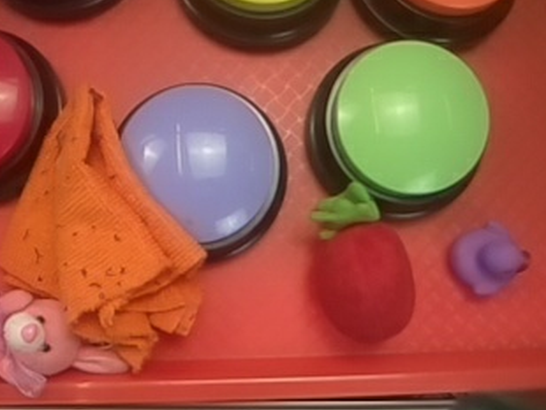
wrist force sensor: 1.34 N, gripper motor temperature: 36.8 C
I'd like the distance from the camera to the spot at (446, 173).
about 0.272 m
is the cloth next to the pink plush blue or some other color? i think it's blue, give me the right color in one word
orange
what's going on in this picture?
several big round colored buttons sit on a red surface along with an orange cloth, a pink stuffed animal, a red plush with a green top and a small purple toy.
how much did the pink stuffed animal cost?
can't tell from the photo
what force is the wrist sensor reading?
1.34 N
How much distance lies between the spot at (286, 212) and the green button located at (405, 118), point to point?
about 0.071 m
